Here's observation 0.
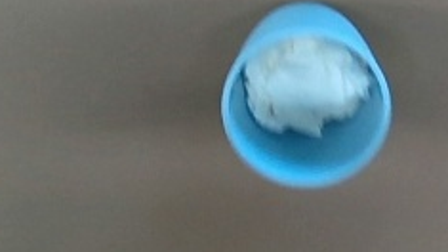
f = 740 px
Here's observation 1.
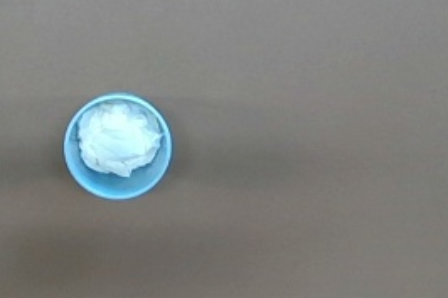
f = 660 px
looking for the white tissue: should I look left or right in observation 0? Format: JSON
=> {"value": "right"}
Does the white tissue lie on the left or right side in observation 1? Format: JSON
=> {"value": "left"}
